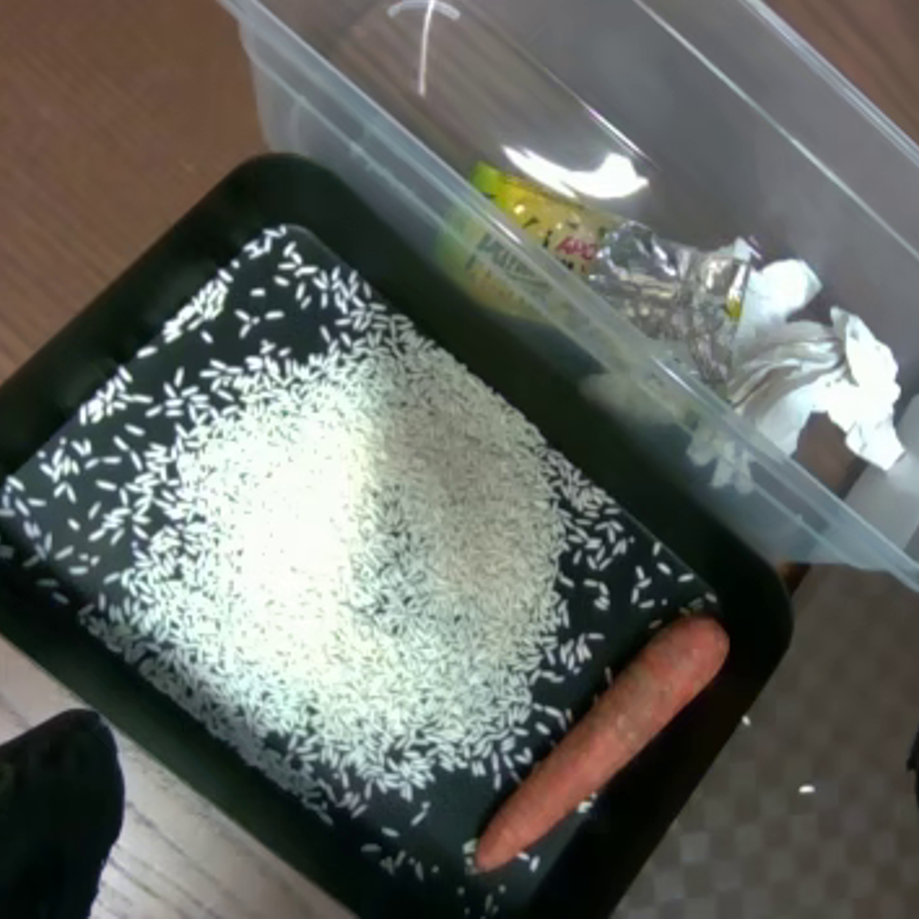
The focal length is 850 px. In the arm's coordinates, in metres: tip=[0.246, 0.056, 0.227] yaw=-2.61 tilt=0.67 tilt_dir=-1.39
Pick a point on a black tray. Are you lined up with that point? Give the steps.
Black tray: pixel (279, 190)
Spot straight below the gripper: (341, 641)
Offset right in the image ≈ -0.033 m
Offset up in the image ≈ 0.169 m
Image right, in the arm's axes = (cos(yaw), sin(yaw)) = (cos(-2.61), sin(-2.61)) = (-0.862, -0.507)
Image up, in the arm's axes = (-sin(yaw), cos(yaw)) = (0.507, -0.862)
Move = offset right × image right + offset up × image up = -0.033 × (-0.862, -0.507) + 0.169 × (0.507, -0.862) = (0.114, -0.129) m
New position = tip + move = (0.246, 0.056) + (0.114, -0.129) = (0.360, -0.073) m
Length of the move = √(0.114² + (-0.129)²) = 0.172 m
Lined up (within 0.02 m)? 0.172 ≥ 0.02, so no
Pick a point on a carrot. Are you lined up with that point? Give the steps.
Carrot: pixel (665, 676)
Spot straight below the gripper: (341, 641)
Offset right in the image ≈ 0.120 m
Offset up in the image ≈ -0.011 m
Image right, in the arm's axes = (cos(yaw), sin(yaw)) = (cos(-2.61), sin(-2.61)) = (-0.862, -0.507)
Image up, in the arm's axes = (-sin(yaw), cos(yaw)) = (0.507, -0.862)
Move = offset right × image right + offset up × image up = 0.120 × (-0.862, -0.507) + (-0.011) × (0.507, -0.862) = (-0.109, -0.051) m
New position = tip + move = (0.246, 0.056) + (-0.109, -0.051) = (0.137, 0.005) m
Length of the move = √((-0.109)² + (-0.051)²) = 0.120 m
Lined up (within 0.02 m)? 0.120 ≥ 0.02, so no
